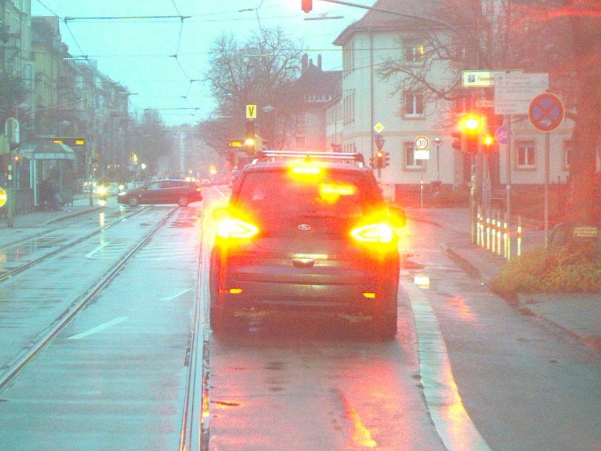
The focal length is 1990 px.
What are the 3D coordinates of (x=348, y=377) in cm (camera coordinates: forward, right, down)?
(1560, 37, 118)

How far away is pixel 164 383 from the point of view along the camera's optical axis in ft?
49.3

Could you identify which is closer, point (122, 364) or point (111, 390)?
point (111, 390)

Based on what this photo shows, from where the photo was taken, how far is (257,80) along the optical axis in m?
61.8

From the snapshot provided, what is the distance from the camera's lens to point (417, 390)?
48.2ft

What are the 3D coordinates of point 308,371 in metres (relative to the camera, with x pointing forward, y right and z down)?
(16.20, 0.06, 1.17)

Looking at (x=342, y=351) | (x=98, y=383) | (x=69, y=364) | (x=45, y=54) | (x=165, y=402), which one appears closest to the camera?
(x=165, y=402)

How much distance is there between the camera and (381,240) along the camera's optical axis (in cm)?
1900

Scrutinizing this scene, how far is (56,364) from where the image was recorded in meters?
16.4

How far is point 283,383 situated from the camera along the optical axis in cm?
1528

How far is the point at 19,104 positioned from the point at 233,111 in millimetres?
6624

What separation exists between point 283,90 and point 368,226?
43204 millimetres

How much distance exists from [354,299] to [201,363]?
8.03 ft

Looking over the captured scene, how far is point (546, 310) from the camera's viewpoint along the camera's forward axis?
26.1m

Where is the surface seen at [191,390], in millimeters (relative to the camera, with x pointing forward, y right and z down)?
(14600, -798, 1201)

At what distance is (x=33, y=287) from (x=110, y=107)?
19.6ft

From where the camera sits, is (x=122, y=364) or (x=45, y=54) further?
(x=45, y=54)

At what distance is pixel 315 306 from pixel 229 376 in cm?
336

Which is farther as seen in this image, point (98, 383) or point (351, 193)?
point (351, 193)

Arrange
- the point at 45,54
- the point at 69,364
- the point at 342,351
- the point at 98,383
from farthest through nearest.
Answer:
1. the point at 45,54
2. the point at 342,351
3. the point at 69,364
4. the point at 98,383

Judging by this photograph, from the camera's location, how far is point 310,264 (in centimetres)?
1880

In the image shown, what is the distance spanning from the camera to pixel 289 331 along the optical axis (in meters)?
19.1

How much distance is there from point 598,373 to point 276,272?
3.44 m
